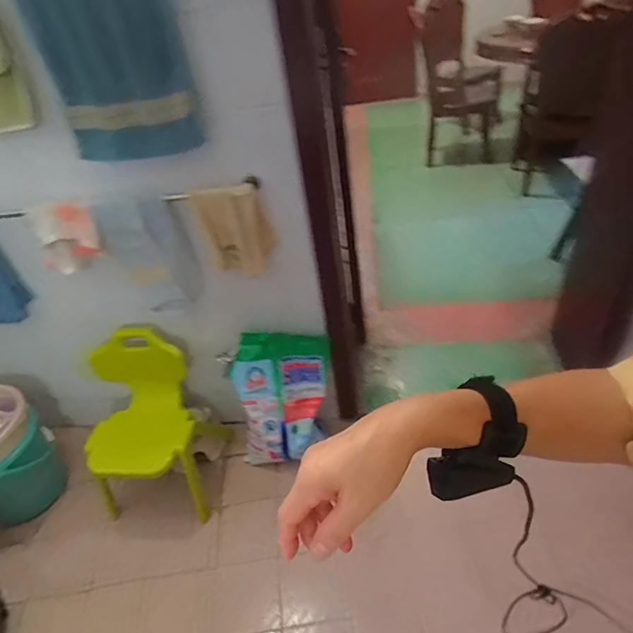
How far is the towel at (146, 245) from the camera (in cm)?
136.4
